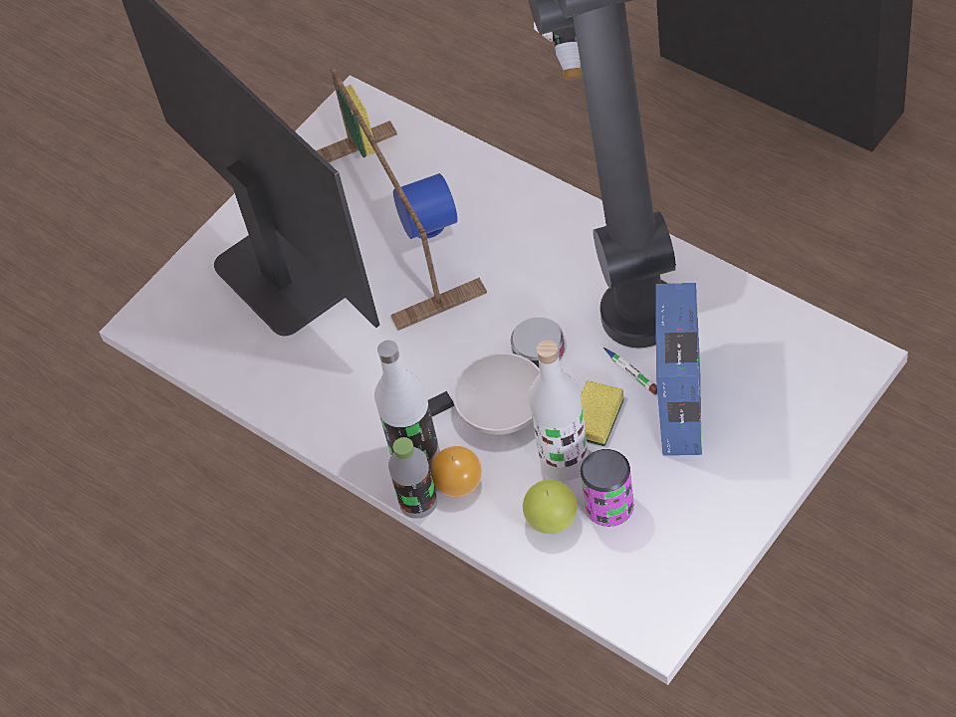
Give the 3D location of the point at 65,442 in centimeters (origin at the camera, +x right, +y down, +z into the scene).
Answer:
(-90.0, 18.4, 442.2)

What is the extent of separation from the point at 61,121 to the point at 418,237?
191.2 centimetres

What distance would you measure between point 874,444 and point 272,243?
149.8 cm

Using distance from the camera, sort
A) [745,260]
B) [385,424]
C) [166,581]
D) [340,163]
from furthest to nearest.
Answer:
[745,260]
[166,581]
[340,163]
[385,424]

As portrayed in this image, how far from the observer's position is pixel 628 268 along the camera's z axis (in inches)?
121.69

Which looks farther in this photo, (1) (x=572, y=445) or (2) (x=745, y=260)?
(2) (x=745, y=260)

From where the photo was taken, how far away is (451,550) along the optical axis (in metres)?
3.09

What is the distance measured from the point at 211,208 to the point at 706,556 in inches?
82.51

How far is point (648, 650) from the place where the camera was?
293.5 centimetres

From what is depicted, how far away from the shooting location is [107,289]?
465.5 centimetres

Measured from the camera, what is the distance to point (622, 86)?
287.6cm

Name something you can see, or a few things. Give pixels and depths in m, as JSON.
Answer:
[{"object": "bowl", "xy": [496, 392], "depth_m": 3.220}, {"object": "marker", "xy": [632, 371], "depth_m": 3.201}]

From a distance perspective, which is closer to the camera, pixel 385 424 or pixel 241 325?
pixel 385 424

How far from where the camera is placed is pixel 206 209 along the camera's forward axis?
187.31 inches

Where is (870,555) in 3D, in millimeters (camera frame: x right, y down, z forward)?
(781, 391, 4033)

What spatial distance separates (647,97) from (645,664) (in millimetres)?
2154

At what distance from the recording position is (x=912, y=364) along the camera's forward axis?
427.8 cm

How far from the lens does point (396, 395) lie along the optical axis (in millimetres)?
2981
